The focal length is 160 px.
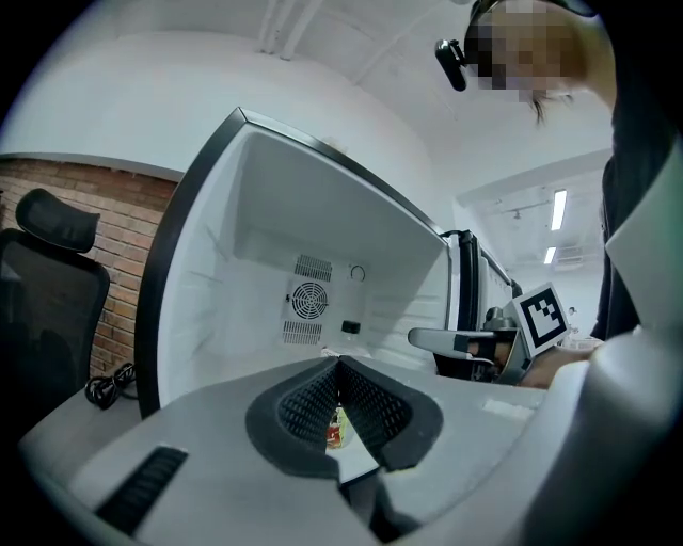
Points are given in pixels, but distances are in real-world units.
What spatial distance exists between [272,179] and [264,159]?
3.1cm

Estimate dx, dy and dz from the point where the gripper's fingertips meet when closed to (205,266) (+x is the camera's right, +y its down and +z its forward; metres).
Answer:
(-0.148, -0.061, 0.029)

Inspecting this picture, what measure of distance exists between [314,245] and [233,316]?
0.229 m

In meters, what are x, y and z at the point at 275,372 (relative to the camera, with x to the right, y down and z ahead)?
(-0.036, 0.054, 0.077)

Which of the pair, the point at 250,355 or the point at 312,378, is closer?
the point at 312,378

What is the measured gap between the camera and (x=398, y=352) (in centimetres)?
33.1

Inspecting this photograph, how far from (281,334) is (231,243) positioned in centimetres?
20.8

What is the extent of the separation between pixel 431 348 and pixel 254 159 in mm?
306

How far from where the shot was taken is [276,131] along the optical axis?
13.2 cm

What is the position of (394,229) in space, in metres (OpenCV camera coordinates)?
(0.094, -0.078, 0.271)

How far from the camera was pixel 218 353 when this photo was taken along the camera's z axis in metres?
0.246

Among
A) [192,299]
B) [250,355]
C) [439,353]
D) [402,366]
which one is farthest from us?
[402,366]

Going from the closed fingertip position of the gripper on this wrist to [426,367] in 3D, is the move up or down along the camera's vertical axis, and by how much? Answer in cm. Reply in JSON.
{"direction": "down", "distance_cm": 13.1}

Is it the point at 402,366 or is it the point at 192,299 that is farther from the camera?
the point at 402,366

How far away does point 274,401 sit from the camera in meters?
0.051

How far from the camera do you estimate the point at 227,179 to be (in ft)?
0.408

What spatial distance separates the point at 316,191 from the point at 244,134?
0.359 ft

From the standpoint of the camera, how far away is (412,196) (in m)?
1.124

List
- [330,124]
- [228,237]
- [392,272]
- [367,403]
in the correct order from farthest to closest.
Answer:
[330,124] > [392,272] > [228,237] > [367,403]

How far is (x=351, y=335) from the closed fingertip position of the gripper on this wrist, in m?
0.324

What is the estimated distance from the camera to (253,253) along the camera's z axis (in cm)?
30.8

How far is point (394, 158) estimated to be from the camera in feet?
3.535

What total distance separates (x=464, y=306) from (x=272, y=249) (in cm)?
39.8

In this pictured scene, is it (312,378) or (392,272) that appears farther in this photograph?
(392,272)

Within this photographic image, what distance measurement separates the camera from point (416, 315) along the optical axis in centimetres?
31.8

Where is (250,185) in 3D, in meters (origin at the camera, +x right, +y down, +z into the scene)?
(-0.121, -0.119, 0.183)

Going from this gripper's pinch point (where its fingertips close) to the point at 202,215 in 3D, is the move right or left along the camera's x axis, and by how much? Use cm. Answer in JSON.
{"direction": "left", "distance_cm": 12.0}
